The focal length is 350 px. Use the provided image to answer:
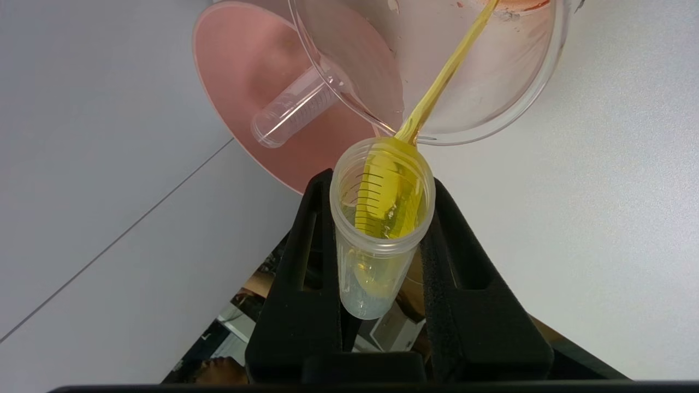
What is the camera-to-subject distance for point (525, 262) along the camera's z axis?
0.31 m

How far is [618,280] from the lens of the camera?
264 millimetres

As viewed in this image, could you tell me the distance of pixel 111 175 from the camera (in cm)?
30.6

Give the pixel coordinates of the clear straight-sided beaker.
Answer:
[491, 93]

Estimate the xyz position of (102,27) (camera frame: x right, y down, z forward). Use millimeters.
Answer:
(-162, -111, 232)

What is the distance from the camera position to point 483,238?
323 millimetres

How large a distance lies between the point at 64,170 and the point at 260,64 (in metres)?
0.17

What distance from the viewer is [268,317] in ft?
0.24

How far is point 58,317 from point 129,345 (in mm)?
154

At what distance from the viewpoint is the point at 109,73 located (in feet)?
0.83

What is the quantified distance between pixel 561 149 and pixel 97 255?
40.6 centimetres

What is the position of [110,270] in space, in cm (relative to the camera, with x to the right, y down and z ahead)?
(-24.9, 8.1, 36.9)

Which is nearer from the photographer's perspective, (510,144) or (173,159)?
(510,144)

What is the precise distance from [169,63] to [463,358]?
0.32m

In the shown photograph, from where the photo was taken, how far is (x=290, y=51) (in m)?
0.26

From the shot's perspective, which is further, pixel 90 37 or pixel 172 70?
pixel 172 70

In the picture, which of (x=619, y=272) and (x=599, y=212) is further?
(x=619, y=272)

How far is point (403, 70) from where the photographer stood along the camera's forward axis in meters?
0.24
